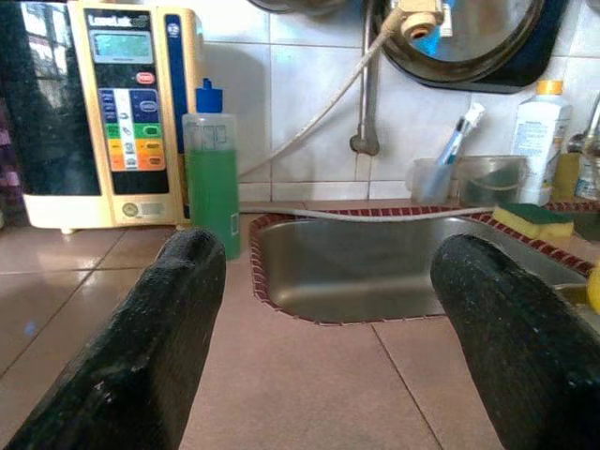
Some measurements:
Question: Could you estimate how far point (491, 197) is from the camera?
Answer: 66.0 cm

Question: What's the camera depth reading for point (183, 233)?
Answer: 9.5 cm

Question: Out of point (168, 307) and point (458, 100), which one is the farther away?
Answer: point (458, 100)

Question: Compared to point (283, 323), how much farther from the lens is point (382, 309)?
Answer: 32.0 cm

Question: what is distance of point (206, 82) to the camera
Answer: 42.0 cm

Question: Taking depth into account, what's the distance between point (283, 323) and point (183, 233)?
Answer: 26.6 cm

